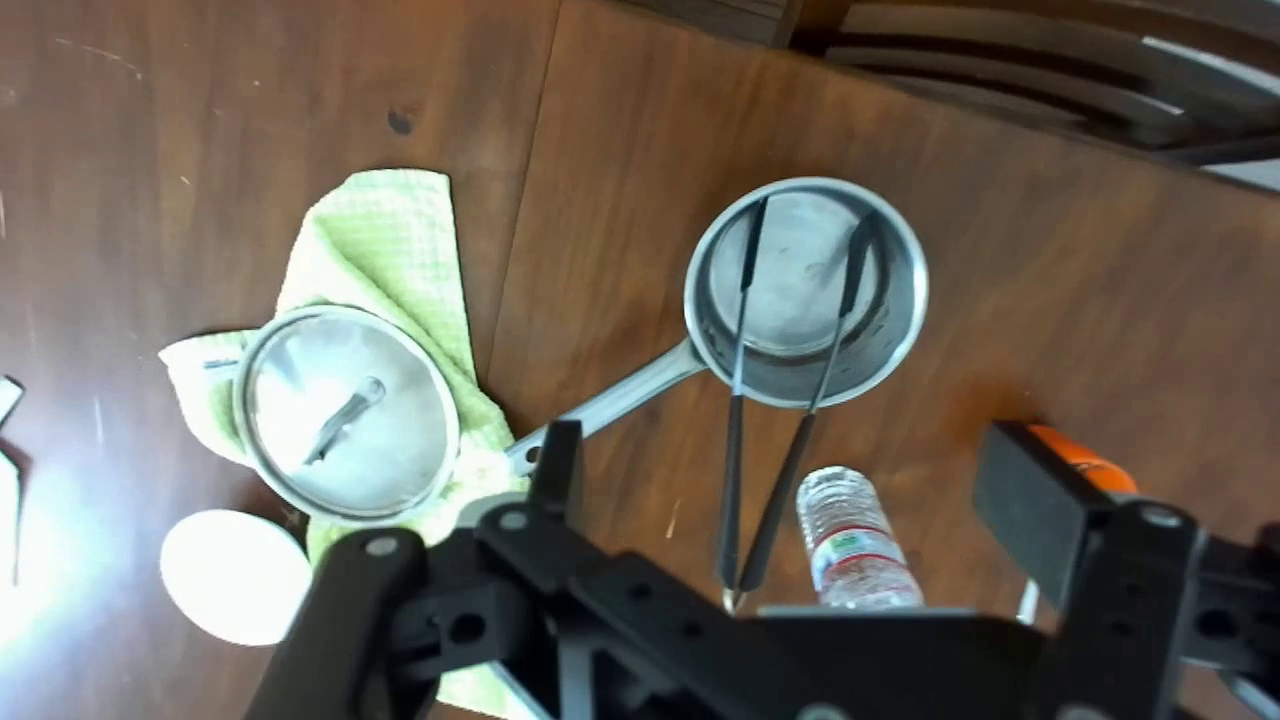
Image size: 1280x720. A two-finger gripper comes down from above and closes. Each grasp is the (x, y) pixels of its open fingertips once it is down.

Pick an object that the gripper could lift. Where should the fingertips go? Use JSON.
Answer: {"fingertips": [[327, 406], [359, 435]]}

